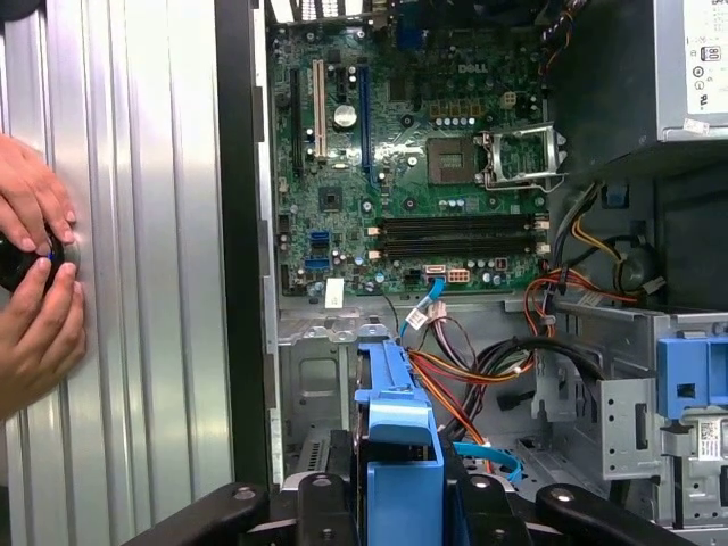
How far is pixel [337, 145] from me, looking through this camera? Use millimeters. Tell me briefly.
The camera depth at pixel [337, 145] is 406 mm.
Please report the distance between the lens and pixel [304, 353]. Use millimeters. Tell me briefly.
The camera sees pixel [304, 353] at a depth of 424 mm.
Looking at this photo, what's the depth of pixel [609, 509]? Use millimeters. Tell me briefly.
Pixel [609, 509] has a depth from the camera of 100 mm.
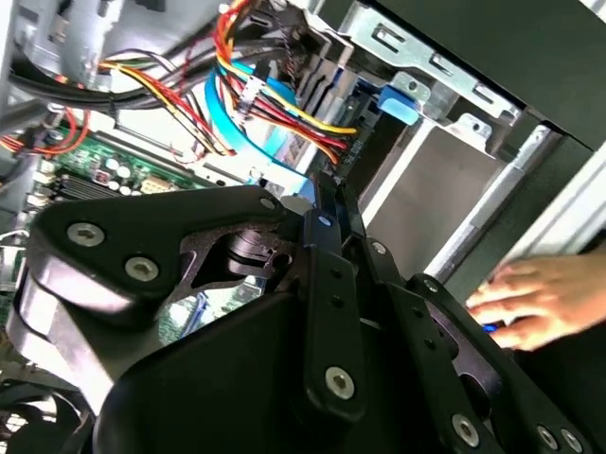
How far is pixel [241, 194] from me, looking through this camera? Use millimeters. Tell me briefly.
The camera depth at pixel [241, 194] is 110 mm.
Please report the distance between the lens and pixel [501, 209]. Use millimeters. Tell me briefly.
The camera sees pixel [501, 209] at a depth of 168 mm.
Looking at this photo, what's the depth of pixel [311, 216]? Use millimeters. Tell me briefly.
Pixel [311, 216] has a depth from the camera of 121 mm.
